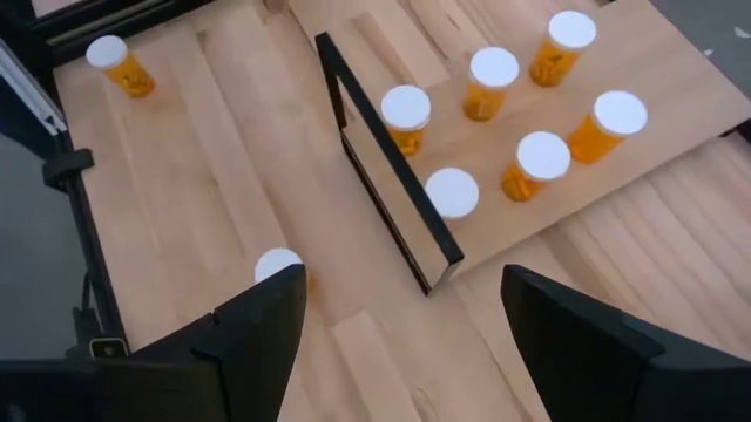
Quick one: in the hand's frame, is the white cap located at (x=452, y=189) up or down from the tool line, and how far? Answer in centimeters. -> Shift 3.9cm down.
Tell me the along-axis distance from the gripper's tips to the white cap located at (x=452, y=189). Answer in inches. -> I'd say 8.4in.
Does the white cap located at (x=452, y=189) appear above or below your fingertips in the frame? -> The white cap located at (x=452, y=189) appears above the fingertips in the frame.
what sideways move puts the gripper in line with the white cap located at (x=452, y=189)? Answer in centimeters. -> 5.6cm to the right.
